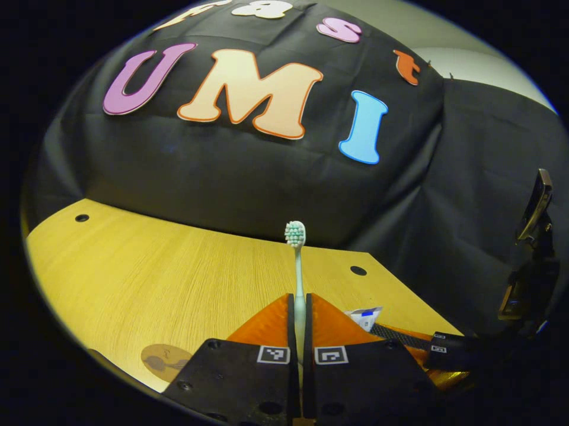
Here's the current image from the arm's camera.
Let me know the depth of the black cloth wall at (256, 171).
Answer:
493 mm
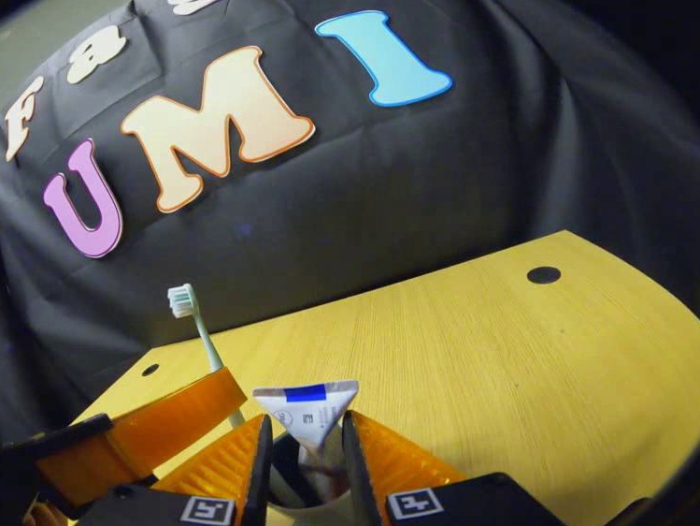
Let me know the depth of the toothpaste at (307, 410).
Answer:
118 mm
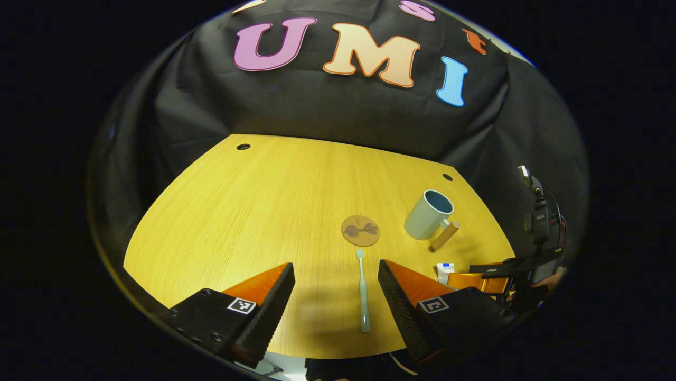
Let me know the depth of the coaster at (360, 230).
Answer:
325 mm
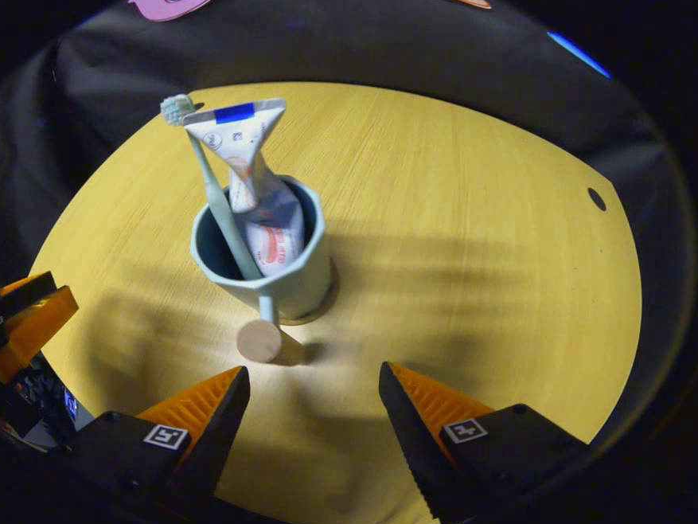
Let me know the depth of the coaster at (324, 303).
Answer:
203 mm
